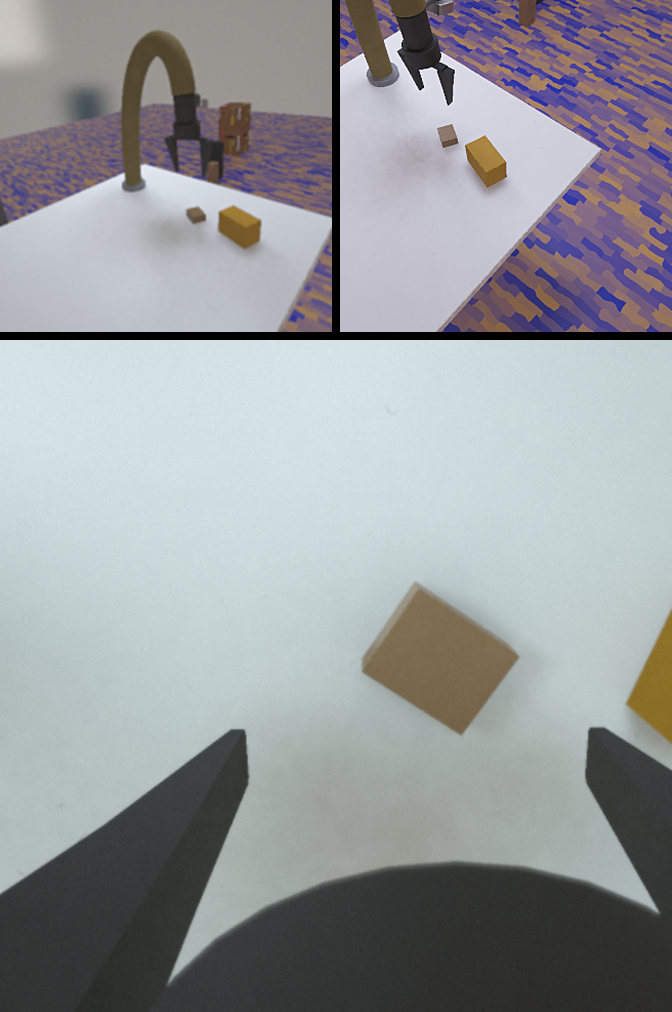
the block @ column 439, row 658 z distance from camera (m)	0.289
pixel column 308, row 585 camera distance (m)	0.306
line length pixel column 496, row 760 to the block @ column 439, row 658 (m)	0.065
